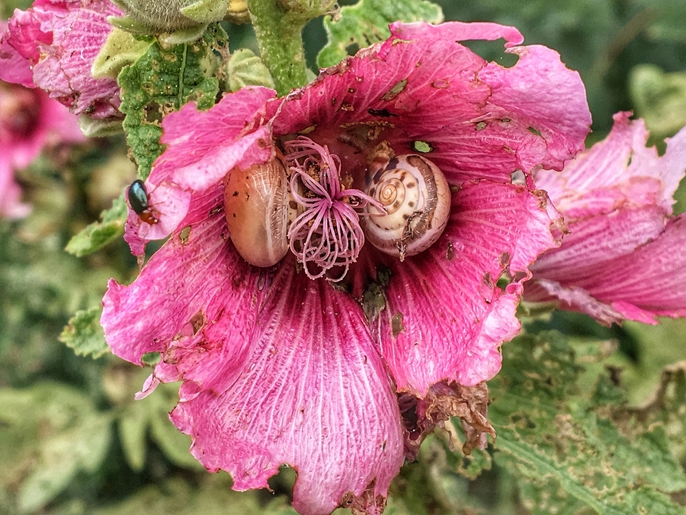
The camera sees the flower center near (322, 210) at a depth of 6.9 in.
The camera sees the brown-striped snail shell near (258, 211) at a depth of 6.4 in.
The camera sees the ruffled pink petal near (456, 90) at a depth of 6.3 in.
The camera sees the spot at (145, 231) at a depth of 5.9 in.
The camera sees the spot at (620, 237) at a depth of 7.4 in.
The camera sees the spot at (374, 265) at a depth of 7.4 in.
